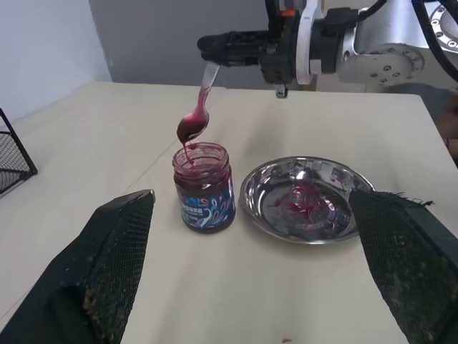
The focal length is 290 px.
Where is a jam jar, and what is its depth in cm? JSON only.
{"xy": [202, 177], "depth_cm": 24.9}
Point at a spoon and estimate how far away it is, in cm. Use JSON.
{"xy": [195, 122], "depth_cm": 27.2}
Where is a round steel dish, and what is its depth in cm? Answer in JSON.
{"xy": [295, 196], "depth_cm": 31.6}
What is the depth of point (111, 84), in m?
0.771
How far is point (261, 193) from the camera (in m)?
0.318
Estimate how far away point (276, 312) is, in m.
0.221
